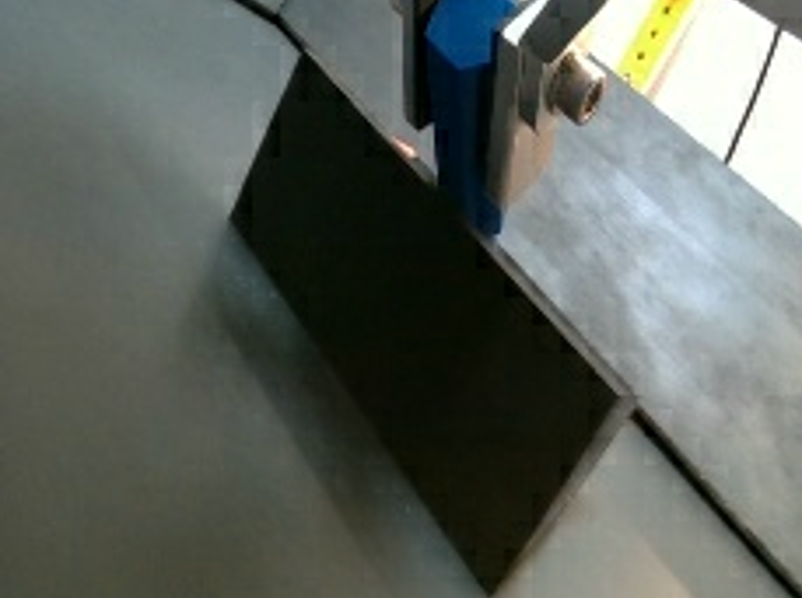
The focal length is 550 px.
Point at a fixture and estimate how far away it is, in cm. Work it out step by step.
Pixel: (408, 358)
Edges: (254, 162), (559, 499)
Span in the image = √((559 - 254)² + (499 - 162)²) = 455 px
Actual span ≈ 11.9 cm
Distance from the camera = focal length × actual span / span in the image = 550 × 11.9 / 455 = 14.4 cm
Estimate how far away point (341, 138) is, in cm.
16.1
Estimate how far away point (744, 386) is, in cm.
34.5
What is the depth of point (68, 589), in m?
0.07
